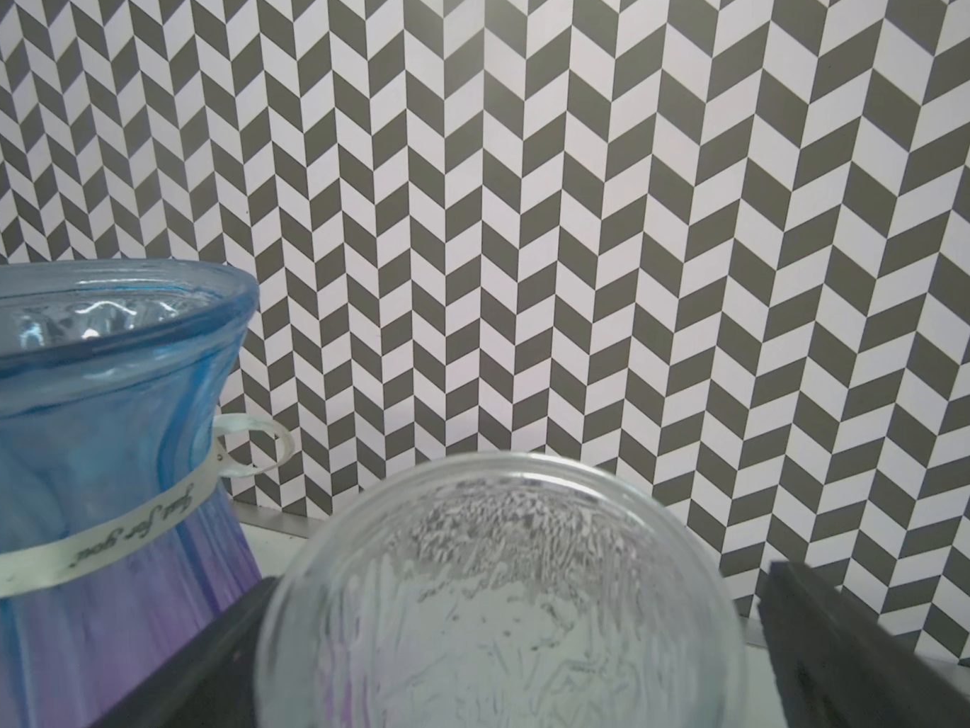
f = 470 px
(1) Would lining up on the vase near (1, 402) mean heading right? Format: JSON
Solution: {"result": false}
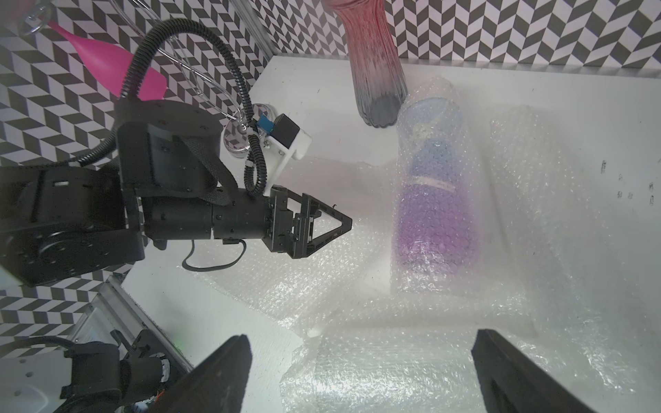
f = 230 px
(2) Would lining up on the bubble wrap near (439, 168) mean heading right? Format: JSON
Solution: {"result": true}
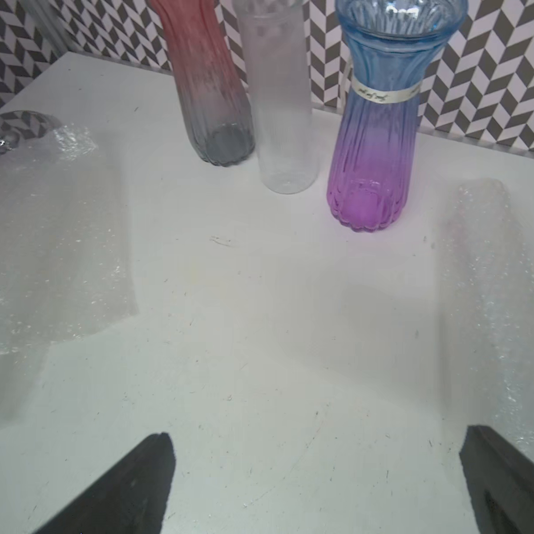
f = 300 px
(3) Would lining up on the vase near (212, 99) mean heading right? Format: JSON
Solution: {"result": false}
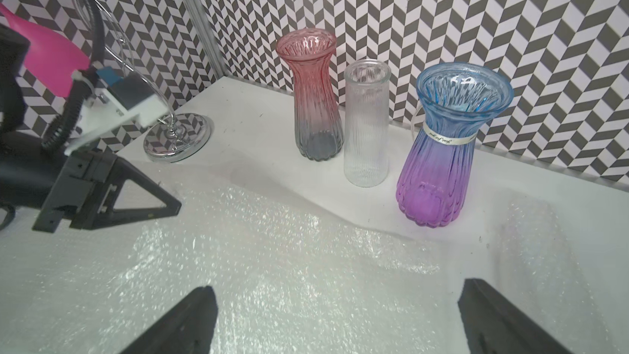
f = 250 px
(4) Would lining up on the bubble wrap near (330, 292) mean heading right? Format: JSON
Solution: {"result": true}
